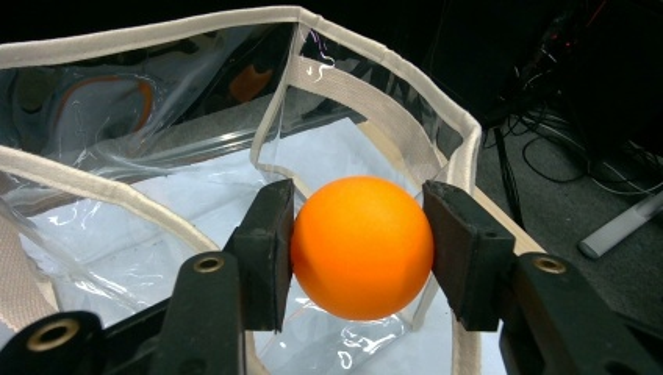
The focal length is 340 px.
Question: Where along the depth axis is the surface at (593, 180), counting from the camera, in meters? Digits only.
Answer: 1.42

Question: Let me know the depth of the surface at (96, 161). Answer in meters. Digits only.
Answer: 0.24

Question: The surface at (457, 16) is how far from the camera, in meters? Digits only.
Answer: 1.33

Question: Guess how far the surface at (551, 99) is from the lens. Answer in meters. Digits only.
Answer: 1.72

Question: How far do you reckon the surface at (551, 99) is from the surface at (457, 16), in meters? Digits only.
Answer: 0.77

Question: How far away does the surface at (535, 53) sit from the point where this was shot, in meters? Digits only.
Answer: 1.52

